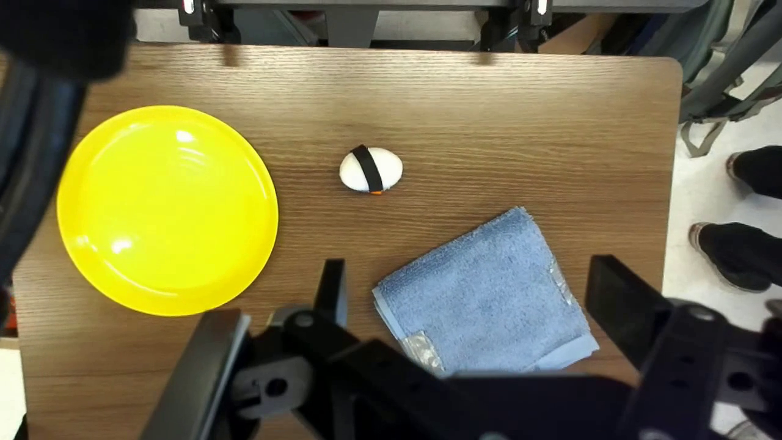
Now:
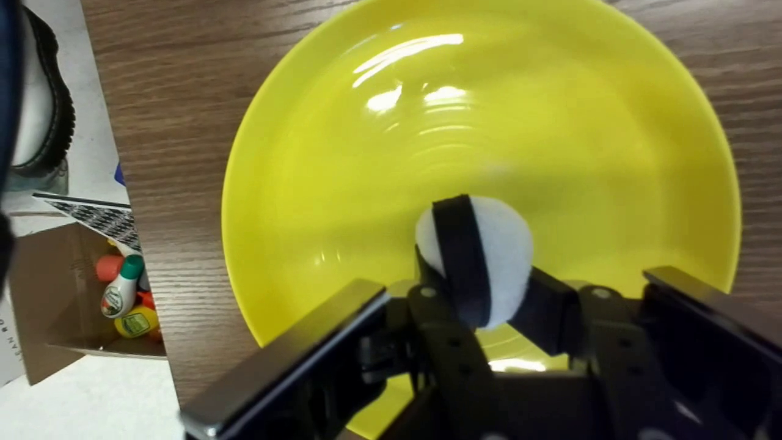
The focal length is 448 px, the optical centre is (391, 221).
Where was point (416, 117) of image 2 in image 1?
[171, 156]
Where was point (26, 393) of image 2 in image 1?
out of view
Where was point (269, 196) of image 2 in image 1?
[90, 185]
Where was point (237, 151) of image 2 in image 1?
[74, 161]
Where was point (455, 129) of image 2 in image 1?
[189, 163]
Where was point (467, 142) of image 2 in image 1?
[195, 170]
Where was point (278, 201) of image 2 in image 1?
[95, 188]
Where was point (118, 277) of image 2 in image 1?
out of view
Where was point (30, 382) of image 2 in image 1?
out of view
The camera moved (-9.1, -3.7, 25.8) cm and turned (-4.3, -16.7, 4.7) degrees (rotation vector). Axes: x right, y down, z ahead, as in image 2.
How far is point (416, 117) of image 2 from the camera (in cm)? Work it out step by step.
Match in image 1: (171, 156)
Lens distortion: small
Without the rotation = (171, 156) rotated by (4.3, 16.7, -4.7) degrees = (309, 140)
Parallax in x = 309 - 416 = -107 px
Pixels from centre = 309 - 391 = -82 px
Depth = (focal length · move right - pixels from centre · move ahead) / parallax = (448 · (-9.1) - (-82) · 25.8) / (-107) = (-4076.8 - (-2115.6)) / (-107) = -1961.2 / (-107) = 18.3 cm
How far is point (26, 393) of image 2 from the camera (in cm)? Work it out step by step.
Match in image 1: out of view, so can't triangulate
Depth ≈ 121.4 cm
